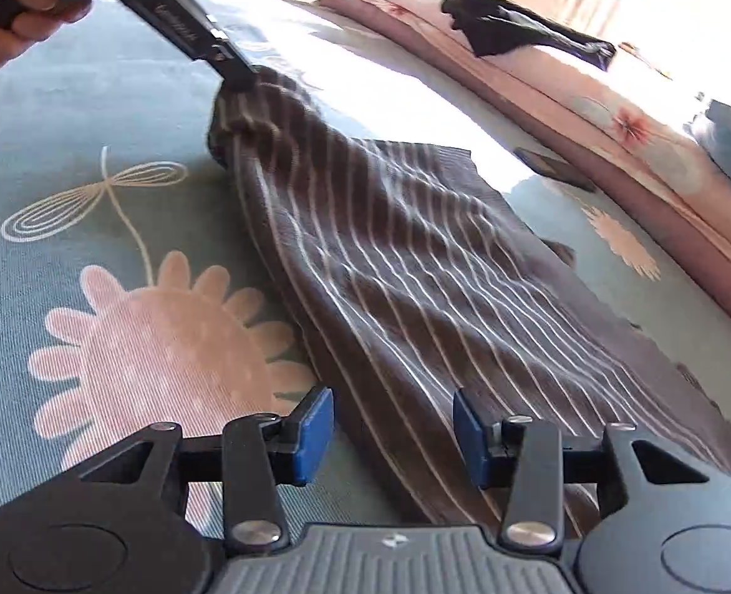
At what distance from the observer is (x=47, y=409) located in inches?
6.00

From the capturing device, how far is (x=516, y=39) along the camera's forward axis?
2.638 ft

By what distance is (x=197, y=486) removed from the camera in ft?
0.505

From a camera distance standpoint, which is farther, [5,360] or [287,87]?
[287,87]

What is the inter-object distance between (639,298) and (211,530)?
19.79 inches

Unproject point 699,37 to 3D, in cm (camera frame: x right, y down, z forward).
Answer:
(171.8, -136.2, 166.7)

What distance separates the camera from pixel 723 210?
0.610 meters

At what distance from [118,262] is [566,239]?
1.480 ft

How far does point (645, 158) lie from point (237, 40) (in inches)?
27.92

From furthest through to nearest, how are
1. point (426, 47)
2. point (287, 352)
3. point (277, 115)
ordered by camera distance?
point (426, 47) > point (277, 115) > point (287, 352)

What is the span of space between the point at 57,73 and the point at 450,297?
424 mm

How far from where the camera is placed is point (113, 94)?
349 millimetres

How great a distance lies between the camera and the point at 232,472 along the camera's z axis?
0.244ft

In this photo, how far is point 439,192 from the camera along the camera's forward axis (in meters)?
0.364

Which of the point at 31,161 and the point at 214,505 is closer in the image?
the point at 214,505

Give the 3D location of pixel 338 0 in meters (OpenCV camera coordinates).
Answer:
(-0.092, -0.869, 1.166)

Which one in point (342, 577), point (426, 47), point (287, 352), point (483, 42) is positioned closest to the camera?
point (342, 577)

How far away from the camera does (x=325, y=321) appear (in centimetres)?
22.7

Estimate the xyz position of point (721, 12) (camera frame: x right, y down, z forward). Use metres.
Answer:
(1.815, -1.484, 1.523)

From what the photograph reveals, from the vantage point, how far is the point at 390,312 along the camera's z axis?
10.03 inches

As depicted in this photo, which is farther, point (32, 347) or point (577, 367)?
point (577, 367)

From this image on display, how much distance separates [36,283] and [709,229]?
34.98 inches

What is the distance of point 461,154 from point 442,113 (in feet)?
0.851
